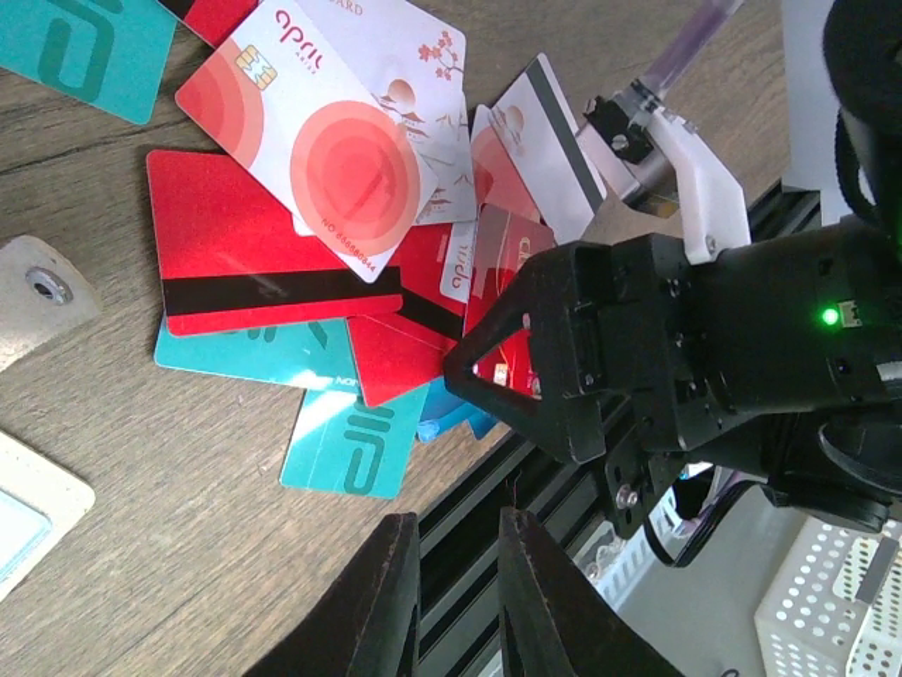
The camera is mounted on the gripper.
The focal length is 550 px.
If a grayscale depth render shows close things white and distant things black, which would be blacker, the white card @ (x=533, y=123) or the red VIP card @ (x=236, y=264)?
The white card.

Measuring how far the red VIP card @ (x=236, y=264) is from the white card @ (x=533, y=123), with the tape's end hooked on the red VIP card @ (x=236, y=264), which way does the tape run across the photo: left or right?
Right.

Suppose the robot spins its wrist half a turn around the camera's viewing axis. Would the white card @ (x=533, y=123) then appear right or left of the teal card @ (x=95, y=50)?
Left.

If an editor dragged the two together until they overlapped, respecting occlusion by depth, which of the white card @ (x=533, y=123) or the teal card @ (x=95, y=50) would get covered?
The white card.

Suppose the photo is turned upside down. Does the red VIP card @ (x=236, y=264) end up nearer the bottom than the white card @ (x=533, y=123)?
No.

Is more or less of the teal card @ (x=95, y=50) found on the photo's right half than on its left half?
Less.

